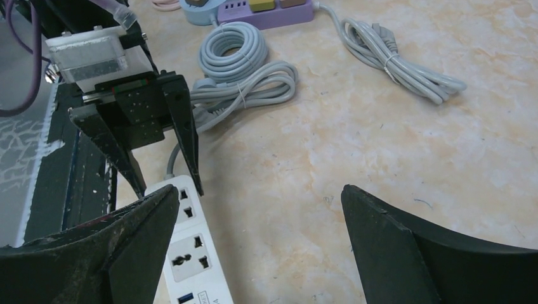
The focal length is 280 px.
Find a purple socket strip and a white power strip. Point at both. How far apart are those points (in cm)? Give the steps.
Purple socket strip: at (279, 17), depth ≈ 45.2 cm
White power strip: at (195, 278), depth ≈ 23.5 cm
Gap in the image plane ≈ 34.4 cm
Depth gap = 45.2 - 23.5 = 21.7 cm
Distance = √(gap in the image plane² + depth gap²) = √(34.4² + 21.7²) = 40.7 cm
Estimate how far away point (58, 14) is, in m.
0.235
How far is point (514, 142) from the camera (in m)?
0.306
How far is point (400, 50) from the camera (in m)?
0.396
